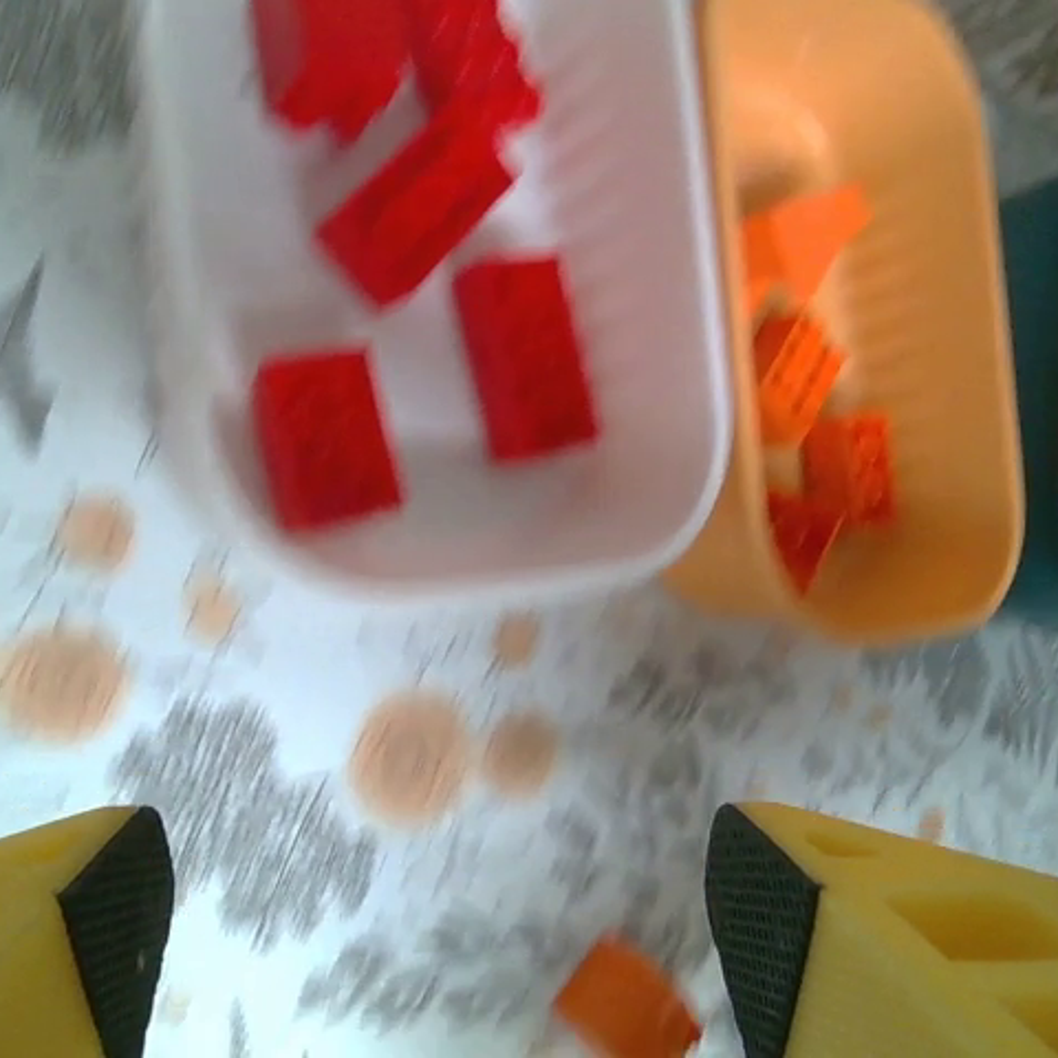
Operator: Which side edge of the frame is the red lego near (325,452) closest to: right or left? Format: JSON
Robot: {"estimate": "left"}
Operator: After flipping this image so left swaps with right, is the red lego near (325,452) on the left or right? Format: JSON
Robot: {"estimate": "right"}
